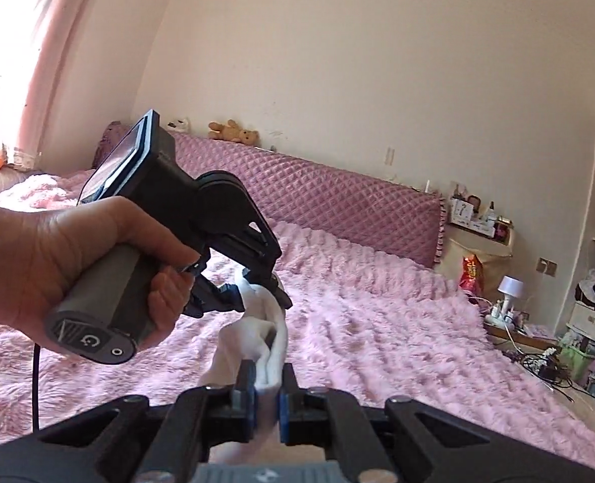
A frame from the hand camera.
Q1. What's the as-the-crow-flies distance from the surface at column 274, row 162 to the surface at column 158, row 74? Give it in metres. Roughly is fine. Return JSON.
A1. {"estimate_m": 1.1}

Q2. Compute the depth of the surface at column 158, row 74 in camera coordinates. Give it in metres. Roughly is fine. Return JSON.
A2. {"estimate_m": 2.2}

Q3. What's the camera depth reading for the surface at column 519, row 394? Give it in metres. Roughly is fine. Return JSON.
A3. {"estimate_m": 0.6}

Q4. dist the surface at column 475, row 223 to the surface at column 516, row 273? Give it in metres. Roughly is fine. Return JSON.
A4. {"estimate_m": 0.5}

